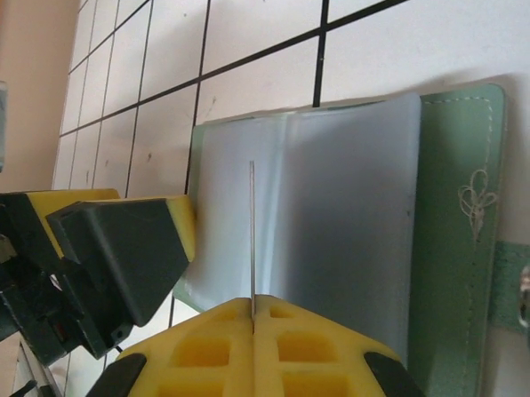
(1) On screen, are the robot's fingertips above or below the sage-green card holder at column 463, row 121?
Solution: below
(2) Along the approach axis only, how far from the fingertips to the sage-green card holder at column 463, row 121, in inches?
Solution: 1.3
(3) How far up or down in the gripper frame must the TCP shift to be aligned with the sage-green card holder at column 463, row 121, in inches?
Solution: up: 1.7
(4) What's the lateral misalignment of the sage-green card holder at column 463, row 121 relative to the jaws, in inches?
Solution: right: 2.5
